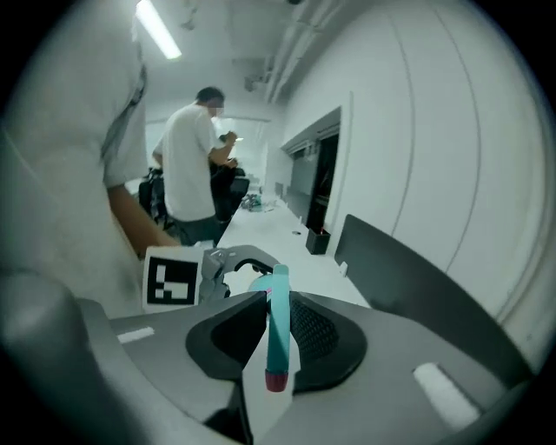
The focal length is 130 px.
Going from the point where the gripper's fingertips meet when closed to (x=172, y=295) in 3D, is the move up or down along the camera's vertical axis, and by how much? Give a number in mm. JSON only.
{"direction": "down", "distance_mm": 23}

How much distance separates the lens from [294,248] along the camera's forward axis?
0.69 metres

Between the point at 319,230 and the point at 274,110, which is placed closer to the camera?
the point at 319,230

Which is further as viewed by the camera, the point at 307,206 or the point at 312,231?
the point at 307,206

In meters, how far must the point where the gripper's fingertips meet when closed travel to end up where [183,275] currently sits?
0.10

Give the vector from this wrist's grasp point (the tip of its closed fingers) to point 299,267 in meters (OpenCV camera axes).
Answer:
(0.096, 0.141, 0.438)

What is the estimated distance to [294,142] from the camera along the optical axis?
2.02m

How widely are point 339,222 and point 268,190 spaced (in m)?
2.34

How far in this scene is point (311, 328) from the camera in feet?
0.24

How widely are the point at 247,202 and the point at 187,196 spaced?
1.870 feet

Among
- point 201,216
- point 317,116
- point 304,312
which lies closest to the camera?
point 304,312

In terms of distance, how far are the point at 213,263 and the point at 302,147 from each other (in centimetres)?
221.5

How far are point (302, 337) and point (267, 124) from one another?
11.087ft

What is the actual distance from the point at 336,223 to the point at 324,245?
1.245ft

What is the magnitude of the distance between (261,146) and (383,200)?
2881 mm

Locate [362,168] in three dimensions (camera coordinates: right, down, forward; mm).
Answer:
(512, -330, 683)

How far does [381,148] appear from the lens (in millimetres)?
538

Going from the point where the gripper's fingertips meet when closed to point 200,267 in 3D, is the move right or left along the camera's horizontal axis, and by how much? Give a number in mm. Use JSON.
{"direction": "left", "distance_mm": 81}

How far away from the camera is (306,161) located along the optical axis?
2090mm

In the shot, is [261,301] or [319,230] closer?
[261,301]

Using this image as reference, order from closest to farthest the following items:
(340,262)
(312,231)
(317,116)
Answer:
(340,262) < (312,231) < (317,116)

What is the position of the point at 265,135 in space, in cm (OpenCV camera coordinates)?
(-30.1, -199.3, 265.7)

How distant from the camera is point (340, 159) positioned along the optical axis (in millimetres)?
838

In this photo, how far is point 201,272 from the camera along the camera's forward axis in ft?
0.43

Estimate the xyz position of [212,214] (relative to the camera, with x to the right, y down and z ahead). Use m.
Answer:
(-0.474, -0.058, 0.877)

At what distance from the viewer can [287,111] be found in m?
2.20

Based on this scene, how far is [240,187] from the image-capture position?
2460mm
